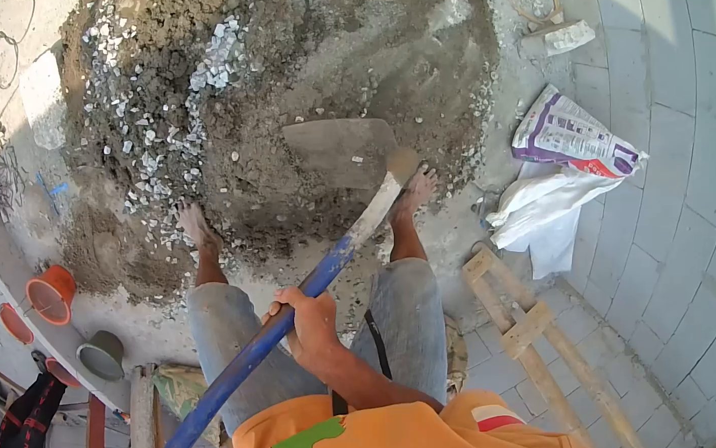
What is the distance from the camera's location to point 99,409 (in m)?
0.975

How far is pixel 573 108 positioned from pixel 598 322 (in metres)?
1.159

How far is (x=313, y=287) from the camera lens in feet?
1.372

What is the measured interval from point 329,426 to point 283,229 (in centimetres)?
74.7

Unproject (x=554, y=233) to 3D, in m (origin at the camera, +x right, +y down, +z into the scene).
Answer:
(0.962, 0.045, 1.289)

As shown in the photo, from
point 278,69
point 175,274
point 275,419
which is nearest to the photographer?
point 275,419

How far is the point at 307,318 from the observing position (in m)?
0.369

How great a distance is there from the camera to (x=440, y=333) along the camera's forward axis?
1.887ft

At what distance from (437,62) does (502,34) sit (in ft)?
1.021

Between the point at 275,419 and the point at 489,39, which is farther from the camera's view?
the point at 489,39

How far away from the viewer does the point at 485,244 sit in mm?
1230

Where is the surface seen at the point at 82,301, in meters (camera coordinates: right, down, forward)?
(-1.228, 0.352, 0.945)

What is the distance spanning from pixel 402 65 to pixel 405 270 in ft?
1.994

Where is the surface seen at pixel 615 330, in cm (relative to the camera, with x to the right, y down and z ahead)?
(138.4, 55.9, 114.6)

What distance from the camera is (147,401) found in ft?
3.358

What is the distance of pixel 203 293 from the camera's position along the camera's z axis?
1.897 ft

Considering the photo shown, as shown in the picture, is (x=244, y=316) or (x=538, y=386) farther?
(x=538, y=386)

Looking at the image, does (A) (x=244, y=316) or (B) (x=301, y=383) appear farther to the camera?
(A) (x=244, y=316)

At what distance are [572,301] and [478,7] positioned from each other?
155.8cm

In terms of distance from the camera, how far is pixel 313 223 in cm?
97.1

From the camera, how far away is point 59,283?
78.4 centimetres

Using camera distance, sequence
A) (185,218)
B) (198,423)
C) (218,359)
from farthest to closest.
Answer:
(185,218), (218,359), (198,423)

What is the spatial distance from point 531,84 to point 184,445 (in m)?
1.419
